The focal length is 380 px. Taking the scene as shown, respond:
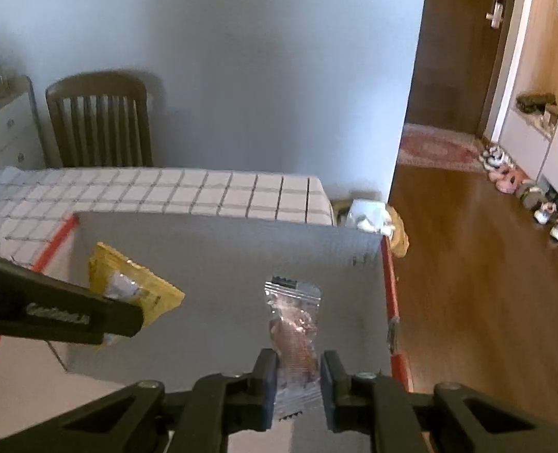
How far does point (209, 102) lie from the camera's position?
1197 millimetres

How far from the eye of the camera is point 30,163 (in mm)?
1200

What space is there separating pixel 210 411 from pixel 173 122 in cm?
128.2

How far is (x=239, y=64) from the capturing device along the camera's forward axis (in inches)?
44.02

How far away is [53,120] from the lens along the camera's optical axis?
46.87 inches

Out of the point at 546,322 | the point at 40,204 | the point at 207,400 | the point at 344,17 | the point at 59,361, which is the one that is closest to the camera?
the point at 207,400

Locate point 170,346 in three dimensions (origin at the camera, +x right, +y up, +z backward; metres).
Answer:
(-0.103, -0.111, -0.339)

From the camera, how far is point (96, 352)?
327mm

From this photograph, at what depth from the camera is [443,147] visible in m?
2.596

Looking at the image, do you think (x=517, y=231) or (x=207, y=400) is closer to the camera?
(x=207, y=400)

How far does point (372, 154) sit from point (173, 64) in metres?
0.724

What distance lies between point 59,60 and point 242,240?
123.4 cm

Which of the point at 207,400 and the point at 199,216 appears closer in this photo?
the point at 207,400

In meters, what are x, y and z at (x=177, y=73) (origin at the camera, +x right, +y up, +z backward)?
(-0.326, 0.499, -1.141)

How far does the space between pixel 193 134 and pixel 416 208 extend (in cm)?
124.7

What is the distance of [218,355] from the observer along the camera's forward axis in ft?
1.095

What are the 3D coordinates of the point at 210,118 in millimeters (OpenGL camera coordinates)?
(-228, 361, -1230)

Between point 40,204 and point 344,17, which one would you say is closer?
point 40,204

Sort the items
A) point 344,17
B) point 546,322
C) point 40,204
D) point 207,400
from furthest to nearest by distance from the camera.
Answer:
point 546,322, point 344,17, point 40,204, point 207,400

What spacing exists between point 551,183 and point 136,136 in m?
2.261

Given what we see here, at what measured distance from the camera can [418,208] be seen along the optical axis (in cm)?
196.6

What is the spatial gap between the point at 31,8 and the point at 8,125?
0.427 metres

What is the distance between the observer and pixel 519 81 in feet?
7.576
